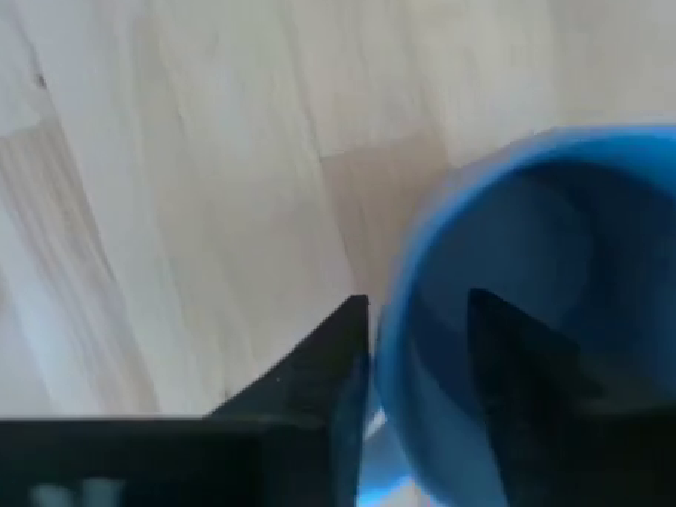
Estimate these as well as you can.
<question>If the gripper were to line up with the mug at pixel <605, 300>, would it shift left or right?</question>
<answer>right</answer>
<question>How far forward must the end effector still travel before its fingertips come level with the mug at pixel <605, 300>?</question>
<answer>4.8 centimetres</answer>
